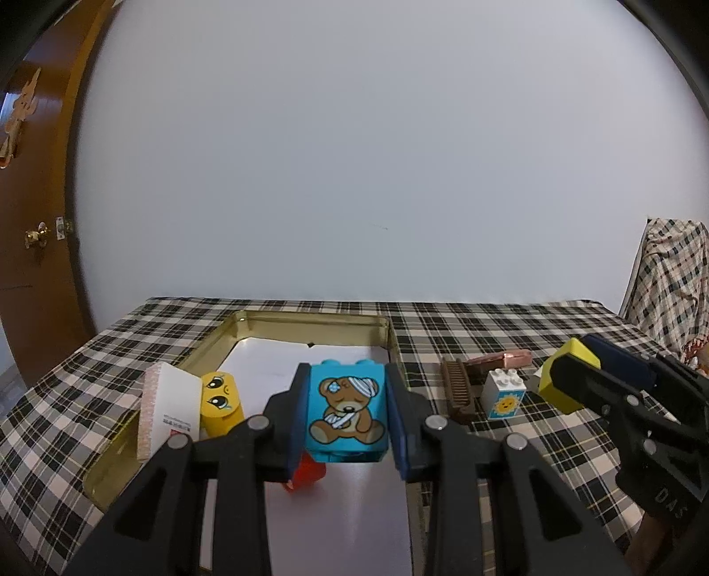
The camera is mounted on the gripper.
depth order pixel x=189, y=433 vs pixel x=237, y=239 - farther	pixel x=237, y=239
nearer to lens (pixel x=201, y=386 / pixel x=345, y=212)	pixel x=201, y=386
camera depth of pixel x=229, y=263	0.479 metres
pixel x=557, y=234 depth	0.441 metres
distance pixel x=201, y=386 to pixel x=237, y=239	0.346 metres
